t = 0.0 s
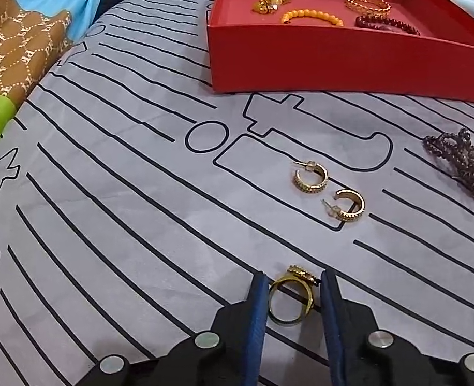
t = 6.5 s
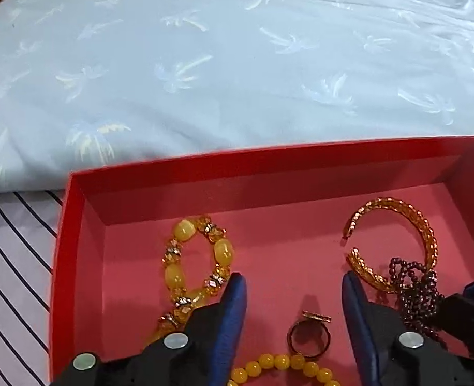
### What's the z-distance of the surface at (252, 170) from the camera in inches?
6.3 inches.

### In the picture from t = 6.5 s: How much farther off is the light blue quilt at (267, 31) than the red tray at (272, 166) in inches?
3.5 inches.

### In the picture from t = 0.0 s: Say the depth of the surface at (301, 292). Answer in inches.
5.1 inches.

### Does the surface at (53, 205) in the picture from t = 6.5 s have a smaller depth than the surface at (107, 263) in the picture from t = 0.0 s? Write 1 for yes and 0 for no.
0

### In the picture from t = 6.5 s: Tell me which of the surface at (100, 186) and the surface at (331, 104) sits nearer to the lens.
The surface at (100, 186).

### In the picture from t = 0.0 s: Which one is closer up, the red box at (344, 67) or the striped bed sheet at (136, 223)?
The striped bed sheet.

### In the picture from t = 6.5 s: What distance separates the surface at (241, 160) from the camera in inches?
6.1 inches.

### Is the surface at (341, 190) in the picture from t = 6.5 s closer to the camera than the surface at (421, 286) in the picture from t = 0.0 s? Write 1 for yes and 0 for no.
0

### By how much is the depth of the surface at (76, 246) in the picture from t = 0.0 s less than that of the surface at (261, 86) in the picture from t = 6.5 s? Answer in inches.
2.2 inches.

